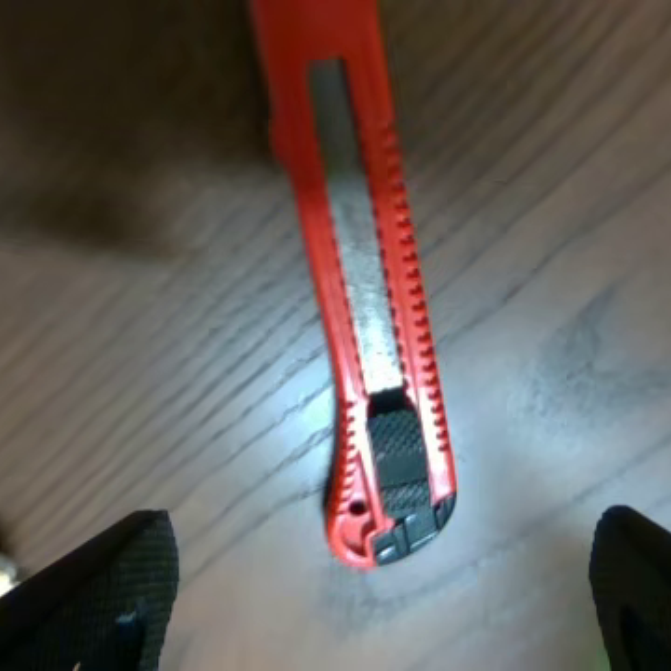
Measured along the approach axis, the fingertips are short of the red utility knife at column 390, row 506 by 2.1 inches.
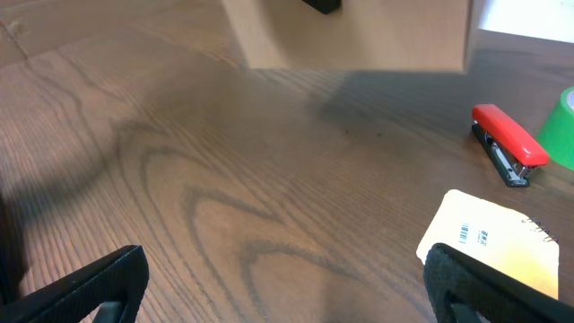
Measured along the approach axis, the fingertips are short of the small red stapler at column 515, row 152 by 6.7 inches.
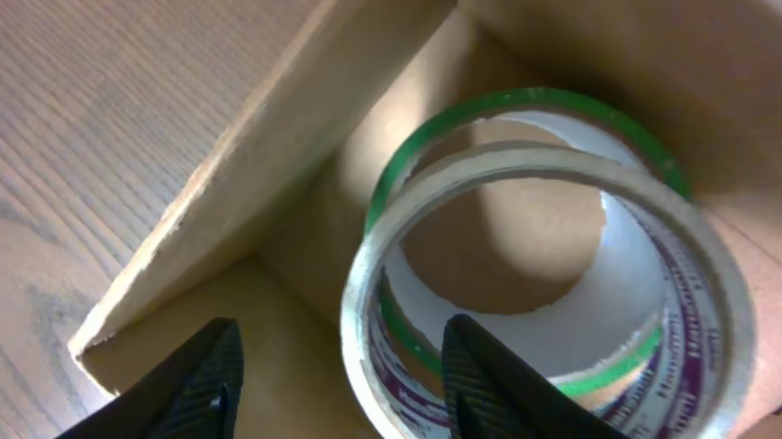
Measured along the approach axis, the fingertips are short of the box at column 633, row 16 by 1.3 inches.
